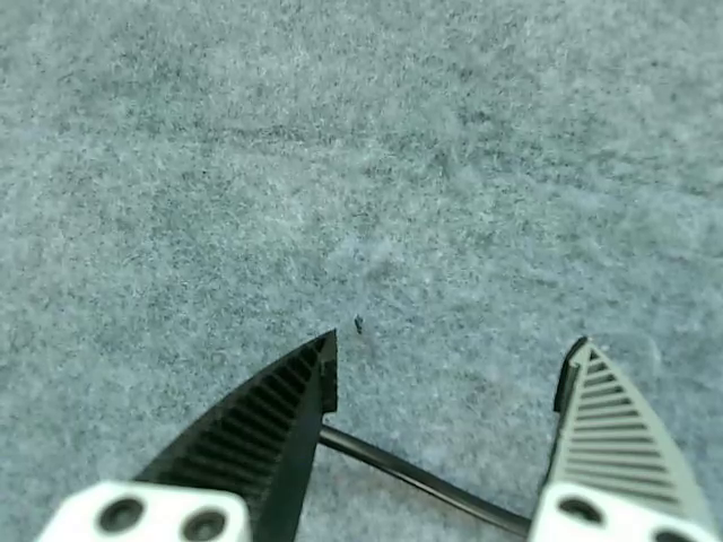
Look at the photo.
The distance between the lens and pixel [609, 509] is 2.9 inches.
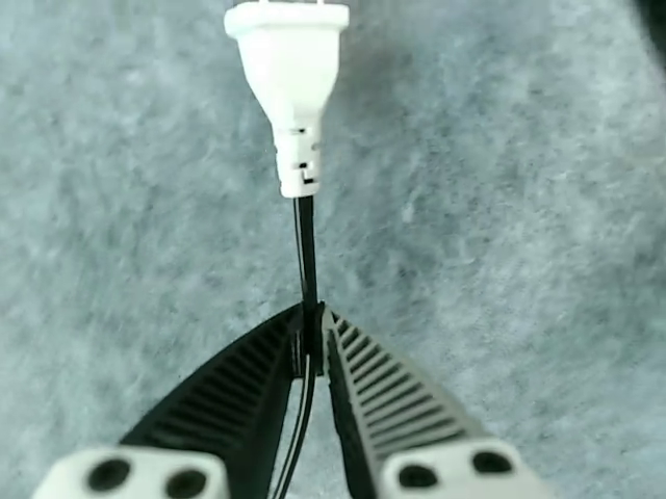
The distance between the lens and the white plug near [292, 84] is 3.9 inches.
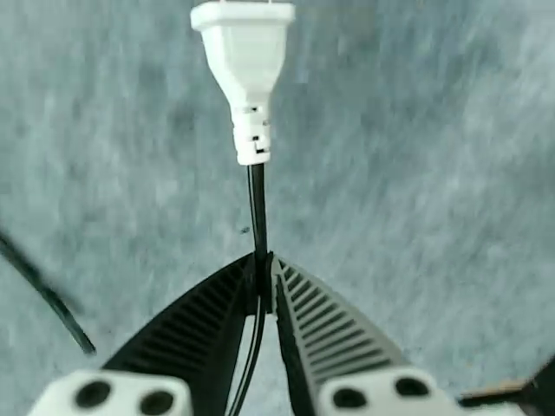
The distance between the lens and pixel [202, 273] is 6.8 inches.
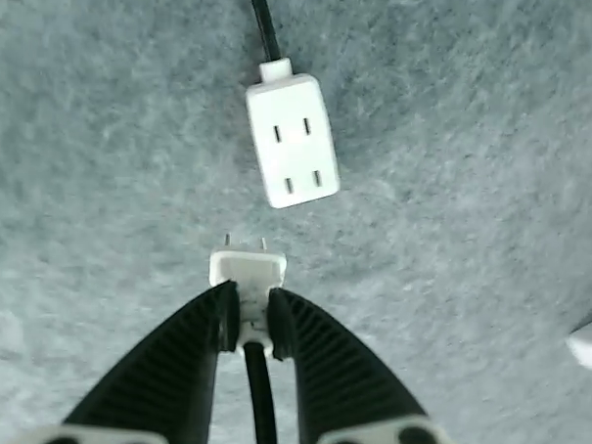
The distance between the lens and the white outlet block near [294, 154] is 6.9 inches.
